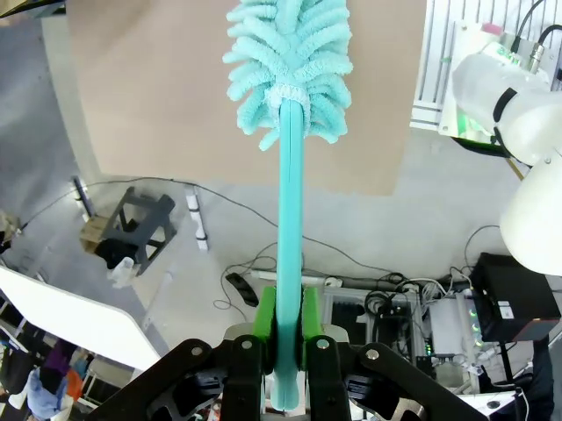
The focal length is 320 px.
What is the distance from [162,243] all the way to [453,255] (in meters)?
1.787

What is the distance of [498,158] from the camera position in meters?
1.305

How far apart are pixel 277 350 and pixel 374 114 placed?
16.52 inches

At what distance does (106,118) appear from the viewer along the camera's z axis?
526mm

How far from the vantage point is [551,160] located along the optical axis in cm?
25.2

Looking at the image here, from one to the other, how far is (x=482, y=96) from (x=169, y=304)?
9.118 ft

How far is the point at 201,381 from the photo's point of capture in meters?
0.093

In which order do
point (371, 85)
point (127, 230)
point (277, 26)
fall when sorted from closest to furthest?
point (277, 26), point (371, 85), point (127, 230)

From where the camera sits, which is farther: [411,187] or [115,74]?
[411,187]

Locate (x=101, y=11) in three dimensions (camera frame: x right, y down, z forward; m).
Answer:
(-0.309, -0.344, 0.392)

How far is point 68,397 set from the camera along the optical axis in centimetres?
315.6

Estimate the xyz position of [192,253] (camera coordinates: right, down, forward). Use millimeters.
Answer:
(-636, 254, 2127)

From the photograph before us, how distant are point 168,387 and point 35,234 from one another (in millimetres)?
3329

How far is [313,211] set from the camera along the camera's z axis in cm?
170.1

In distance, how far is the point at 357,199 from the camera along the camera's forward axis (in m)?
1.603

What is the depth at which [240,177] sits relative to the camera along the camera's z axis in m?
0.567

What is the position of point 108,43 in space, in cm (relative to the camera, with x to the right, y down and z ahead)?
(-30.2, -29.6, 43.0)

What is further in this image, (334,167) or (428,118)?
(428,118)

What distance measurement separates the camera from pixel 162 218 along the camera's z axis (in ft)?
5.842

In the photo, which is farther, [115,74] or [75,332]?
[75,332]

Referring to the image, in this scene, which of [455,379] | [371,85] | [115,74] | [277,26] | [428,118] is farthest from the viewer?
[455,379]

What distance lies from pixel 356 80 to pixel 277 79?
0.349 meters

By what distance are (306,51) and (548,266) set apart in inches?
13.04
